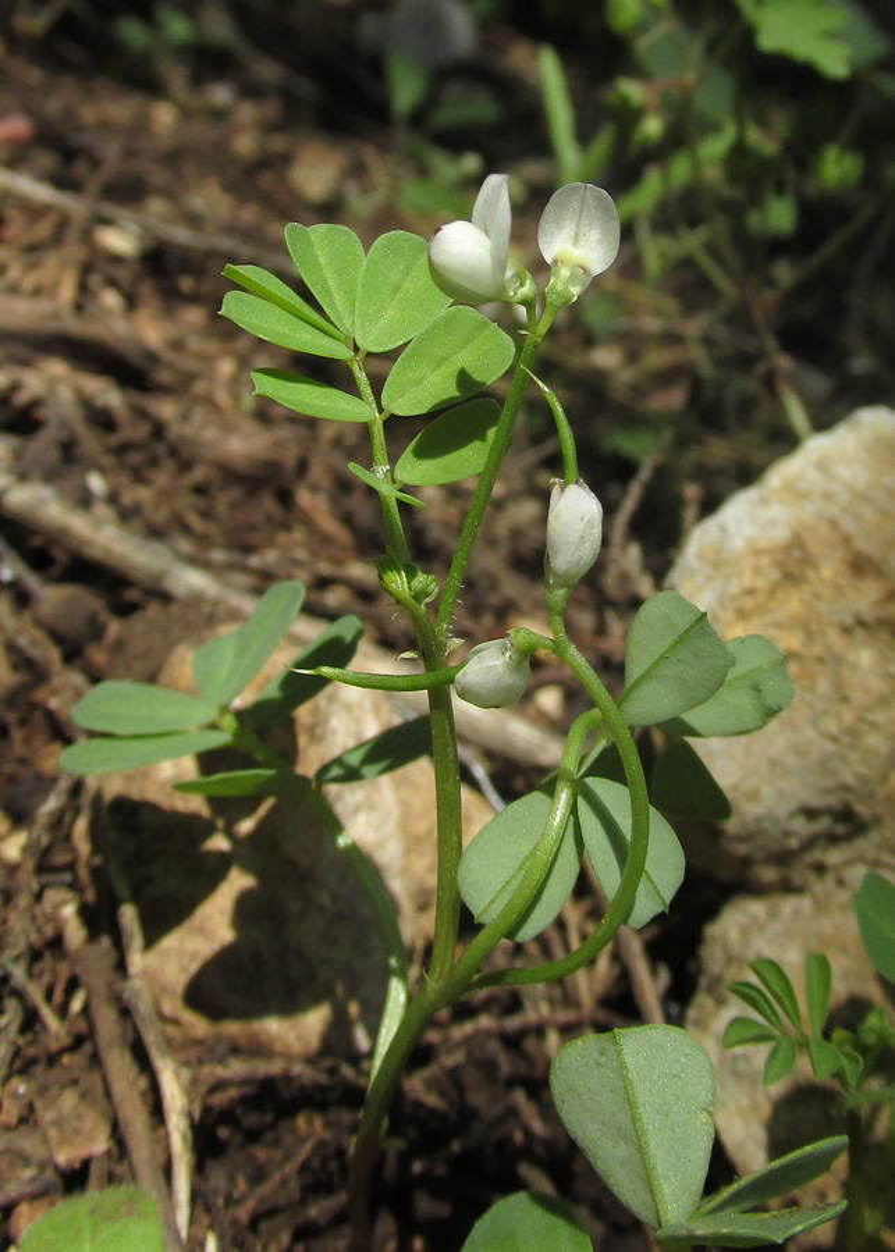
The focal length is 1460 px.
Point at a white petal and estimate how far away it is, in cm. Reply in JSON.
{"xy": [494, 217], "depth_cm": 9.4}
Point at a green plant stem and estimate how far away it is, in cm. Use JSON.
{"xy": [638, 821], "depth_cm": 9.6}
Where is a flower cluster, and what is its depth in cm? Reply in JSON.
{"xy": [557, 239], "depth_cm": 10.1}
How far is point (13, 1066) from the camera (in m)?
0.124
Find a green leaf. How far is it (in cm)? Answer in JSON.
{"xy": [640, 1114], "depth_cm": 9.6}
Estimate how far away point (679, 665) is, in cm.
10.0
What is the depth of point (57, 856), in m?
0.139
